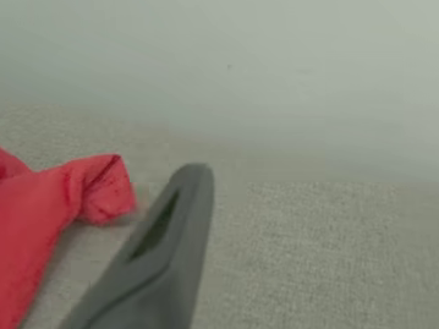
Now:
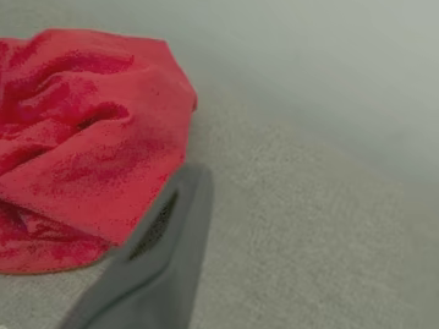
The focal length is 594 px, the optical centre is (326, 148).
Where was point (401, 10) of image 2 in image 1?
out of view
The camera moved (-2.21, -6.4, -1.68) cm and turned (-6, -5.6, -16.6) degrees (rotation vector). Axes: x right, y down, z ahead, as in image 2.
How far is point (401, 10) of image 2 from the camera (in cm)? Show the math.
Same point in image 1: out of view, so can't triangulate
Depth by eye: about 51.6 cm
